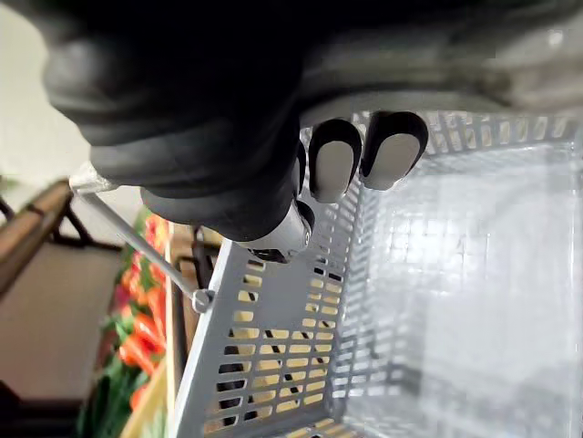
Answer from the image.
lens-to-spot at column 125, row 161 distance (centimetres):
5.7
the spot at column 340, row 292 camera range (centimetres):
33.0
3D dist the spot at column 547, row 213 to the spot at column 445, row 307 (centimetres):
12.4
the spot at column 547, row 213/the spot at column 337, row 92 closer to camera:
spot at column 337, row 92
